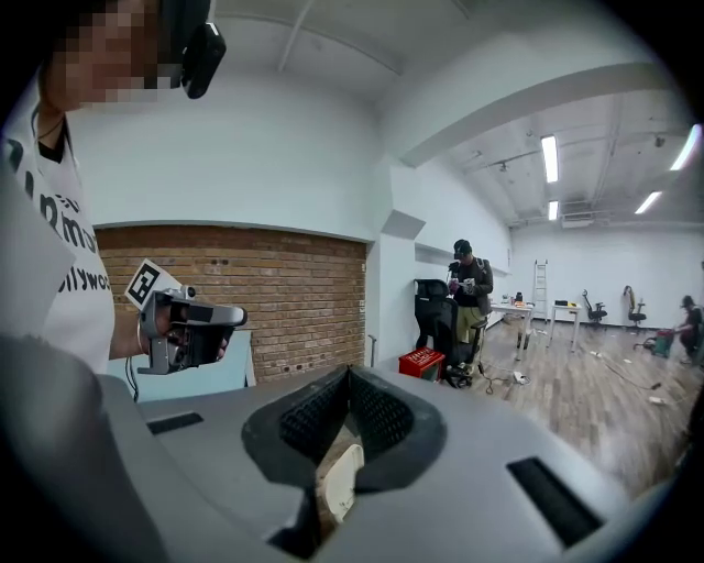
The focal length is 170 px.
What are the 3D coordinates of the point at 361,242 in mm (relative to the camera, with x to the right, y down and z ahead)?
(96, -354, 1409)

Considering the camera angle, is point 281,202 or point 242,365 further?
point 281,202

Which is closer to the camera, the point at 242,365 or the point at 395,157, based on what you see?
the point at 242,365

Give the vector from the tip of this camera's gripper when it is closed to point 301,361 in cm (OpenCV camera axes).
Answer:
(-35.7, 53.5, 105.4)

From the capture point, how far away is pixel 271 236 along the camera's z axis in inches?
41.28

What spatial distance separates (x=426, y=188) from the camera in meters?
1.70

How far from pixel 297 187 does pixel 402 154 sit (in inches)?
36.55

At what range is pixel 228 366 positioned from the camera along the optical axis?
0.53m

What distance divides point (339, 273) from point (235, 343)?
34.09 inches

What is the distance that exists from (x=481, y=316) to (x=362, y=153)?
6.534 feet

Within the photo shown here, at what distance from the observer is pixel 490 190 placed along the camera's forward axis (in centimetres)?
266.8

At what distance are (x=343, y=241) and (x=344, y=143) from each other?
0.88 metres

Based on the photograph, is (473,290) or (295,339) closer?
(295,339)

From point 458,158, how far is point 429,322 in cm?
266.1

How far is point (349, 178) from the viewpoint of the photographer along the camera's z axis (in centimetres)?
120.8

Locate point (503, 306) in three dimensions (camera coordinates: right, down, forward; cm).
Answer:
(251.7, 37.7, 214.8)

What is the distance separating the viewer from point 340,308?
132.3 cm

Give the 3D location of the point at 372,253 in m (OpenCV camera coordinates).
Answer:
(0.185, -0.251, 1.372)

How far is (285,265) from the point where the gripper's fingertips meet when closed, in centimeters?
110.5

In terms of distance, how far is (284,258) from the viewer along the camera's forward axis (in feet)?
3.61

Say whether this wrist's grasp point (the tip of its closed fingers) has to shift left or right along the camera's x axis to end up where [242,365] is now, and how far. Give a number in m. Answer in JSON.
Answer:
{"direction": "left", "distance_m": 0.425}

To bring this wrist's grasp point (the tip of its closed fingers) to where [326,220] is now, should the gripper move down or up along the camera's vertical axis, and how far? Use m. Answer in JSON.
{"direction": "up", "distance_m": 0.494}

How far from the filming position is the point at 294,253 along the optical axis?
113.3 cm

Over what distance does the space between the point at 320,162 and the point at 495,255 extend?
413.9 cm

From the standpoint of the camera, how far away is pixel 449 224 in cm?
193.6

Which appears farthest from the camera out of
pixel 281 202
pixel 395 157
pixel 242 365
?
pixel 395 157

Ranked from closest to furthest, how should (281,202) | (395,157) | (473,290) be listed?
(281,202) → (395,157) → (473,290)
